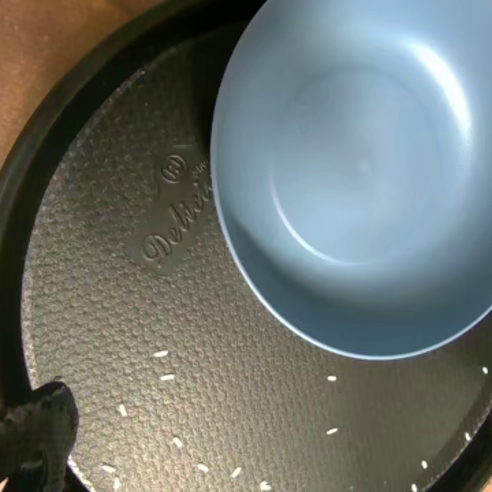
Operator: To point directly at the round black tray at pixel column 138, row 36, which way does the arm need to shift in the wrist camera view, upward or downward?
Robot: Up.
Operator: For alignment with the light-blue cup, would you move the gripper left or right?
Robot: Right.
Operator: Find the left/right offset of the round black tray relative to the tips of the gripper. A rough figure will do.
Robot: 7 cm to the left.
